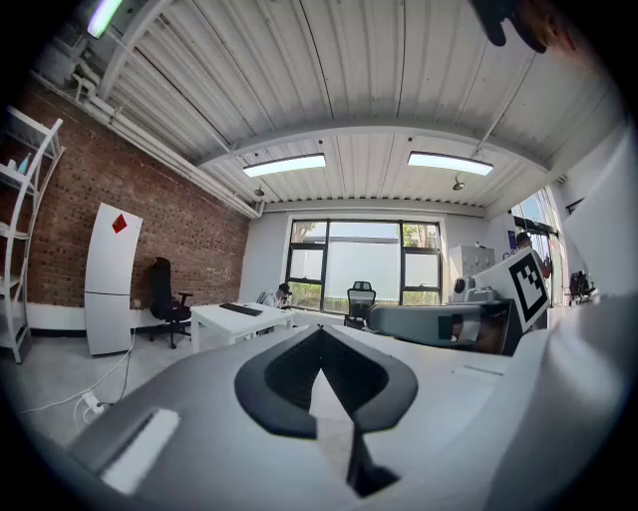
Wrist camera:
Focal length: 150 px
> What is the depth value of pixel 215,234 (m)? Number only.
2.74
> What's the camera's distance to pixel 279,119 (m)? Number only.
1.41
> pixel 336,262 vs pixel 257,307, which is further away
pixel 336,262
> Q: distance between pixel 336,262 and pixel 299,205 (m)? Number only.
1.59
> Tell me how far it is between pixel 215,234 and pixel 423,220. (Unit: m) Number only.
4.51
> Could you estimate how far pixel 299,205 is from the camera (m)? Number only.
3.40
> For this image, determine the depth of pixel 327,185. (Unit: m) Number only.
2.75
> Say the depth of pixel 423,220. (Unit: m) Number only.
2.96
